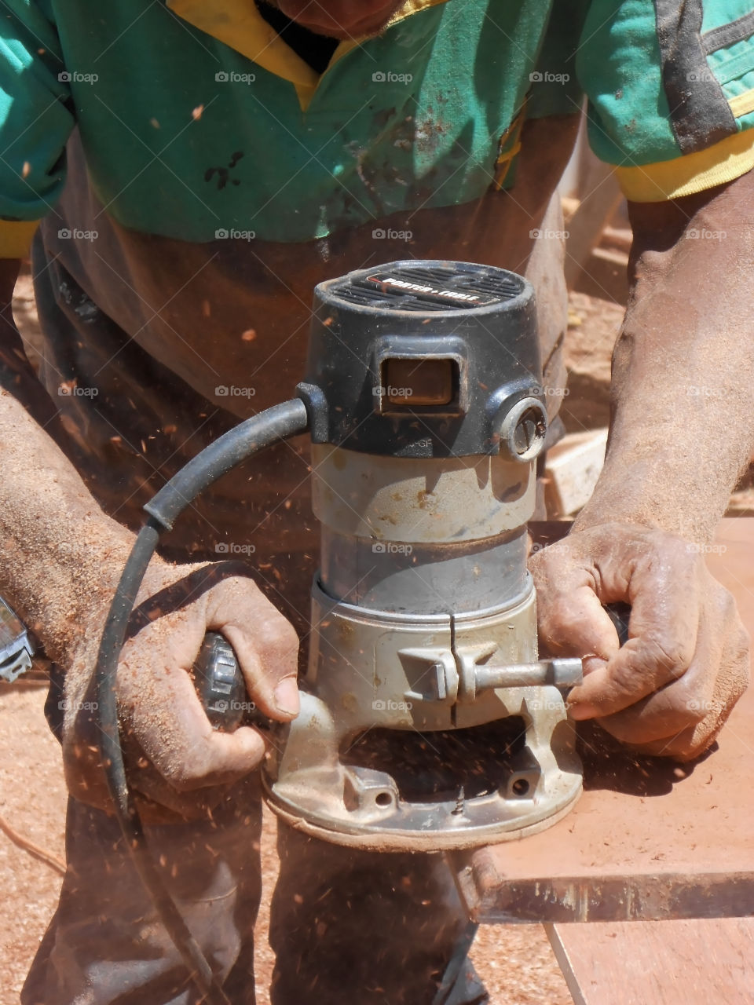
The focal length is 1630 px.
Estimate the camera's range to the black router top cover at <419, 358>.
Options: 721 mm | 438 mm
721 mm
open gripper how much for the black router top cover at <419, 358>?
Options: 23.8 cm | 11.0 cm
11.0 cm
